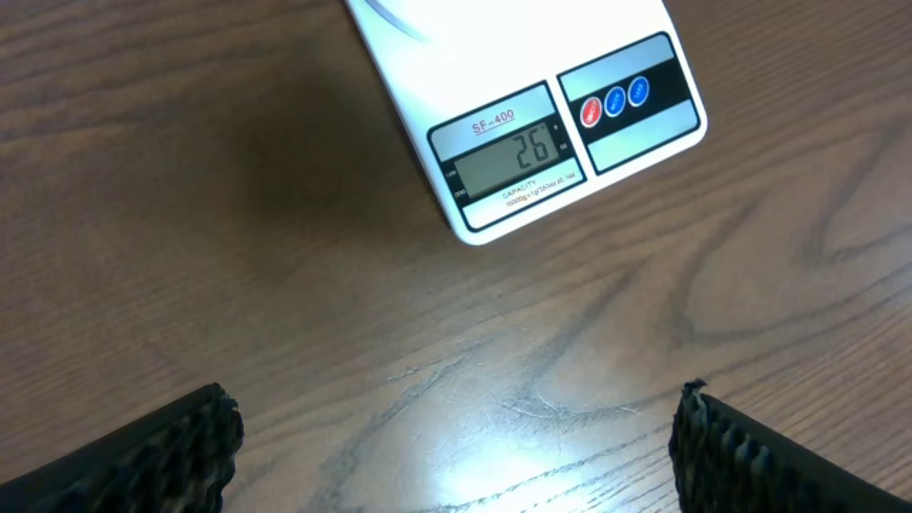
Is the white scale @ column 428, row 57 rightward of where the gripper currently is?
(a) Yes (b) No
(b) No

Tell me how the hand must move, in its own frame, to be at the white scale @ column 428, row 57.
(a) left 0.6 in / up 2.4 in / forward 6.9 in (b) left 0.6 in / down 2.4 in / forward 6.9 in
(a) left 0.6 in / up 2.4 in / forward 6.9 in

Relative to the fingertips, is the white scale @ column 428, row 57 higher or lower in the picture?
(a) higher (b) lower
(a) higher

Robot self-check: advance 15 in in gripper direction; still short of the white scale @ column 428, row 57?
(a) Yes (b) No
(b) No

